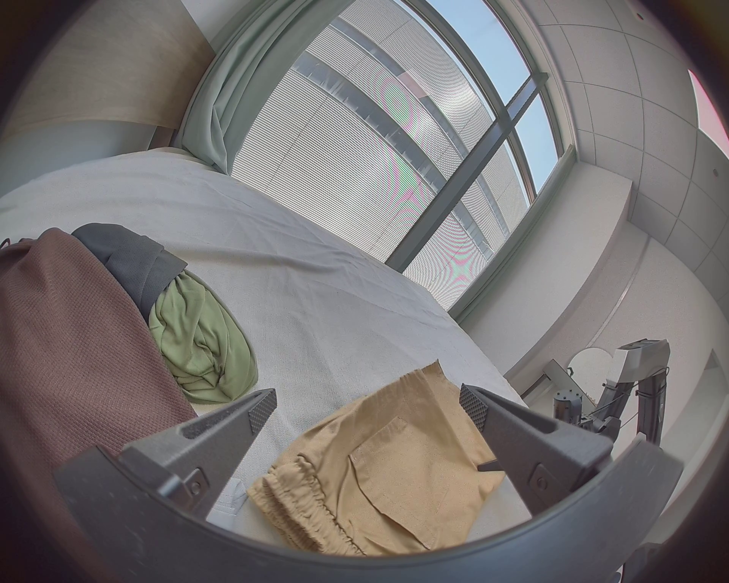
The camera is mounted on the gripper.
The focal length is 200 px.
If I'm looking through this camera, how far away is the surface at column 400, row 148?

104.8 cm.

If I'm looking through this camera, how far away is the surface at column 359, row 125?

88.0 cm.

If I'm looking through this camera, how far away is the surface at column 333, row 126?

83.5 cm.

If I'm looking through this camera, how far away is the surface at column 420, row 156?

112.6 cm.

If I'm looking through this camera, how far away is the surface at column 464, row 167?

126.1 cm.

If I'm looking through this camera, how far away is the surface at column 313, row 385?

23.1 cm.

